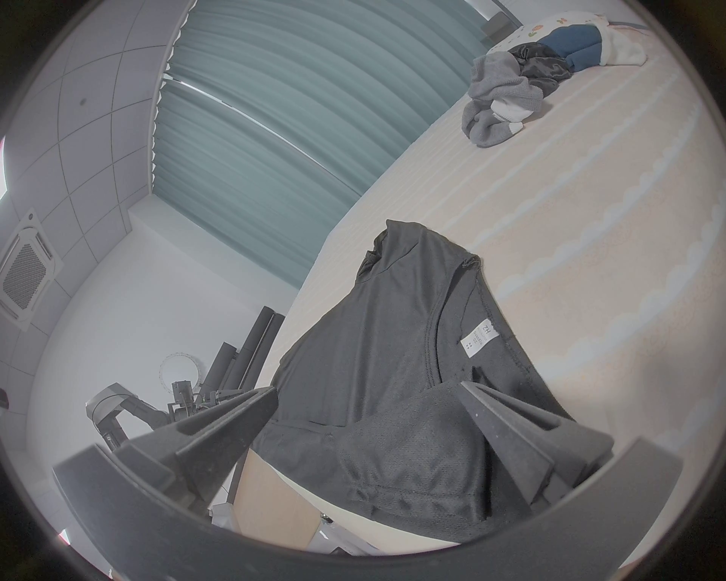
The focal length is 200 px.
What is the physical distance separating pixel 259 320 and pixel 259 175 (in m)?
1.634

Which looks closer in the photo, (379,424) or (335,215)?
(379,424)

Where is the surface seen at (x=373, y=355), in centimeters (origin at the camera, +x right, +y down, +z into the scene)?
(1.4, 8.3, 24.2)

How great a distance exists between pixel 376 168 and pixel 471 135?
1287 millimetres

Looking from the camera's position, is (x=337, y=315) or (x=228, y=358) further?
(x=228, y=358)

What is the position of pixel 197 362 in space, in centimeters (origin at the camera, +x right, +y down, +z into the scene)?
(-189.2, 82.6, 175.2)

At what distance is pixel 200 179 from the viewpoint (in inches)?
62.87

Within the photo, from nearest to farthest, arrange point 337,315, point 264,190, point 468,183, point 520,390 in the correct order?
1. point 520,390
2. point 468,183
3. point 337,315
4. point 264,190

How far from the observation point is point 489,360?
5.08 inches

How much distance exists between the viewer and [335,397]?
0.833 feet

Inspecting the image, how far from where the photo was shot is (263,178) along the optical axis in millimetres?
1600

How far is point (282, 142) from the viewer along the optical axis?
1342 millimetres

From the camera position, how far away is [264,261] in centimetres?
242.4

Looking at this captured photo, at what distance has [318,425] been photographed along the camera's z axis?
9.29 inches

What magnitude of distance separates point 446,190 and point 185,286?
2.759 m

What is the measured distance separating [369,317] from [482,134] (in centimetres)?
40.3

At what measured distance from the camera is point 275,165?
4.921 feet

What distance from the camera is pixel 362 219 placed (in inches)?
32.94

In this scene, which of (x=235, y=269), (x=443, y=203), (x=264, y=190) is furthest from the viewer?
(x=235, y=269)

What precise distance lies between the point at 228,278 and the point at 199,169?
1332 mm

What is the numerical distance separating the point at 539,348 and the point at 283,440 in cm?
40.1

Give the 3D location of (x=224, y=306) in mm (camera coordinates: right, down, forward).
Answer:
(-1693, 202, 2094)

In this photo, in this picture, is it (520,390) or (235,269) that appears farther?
(235,269)
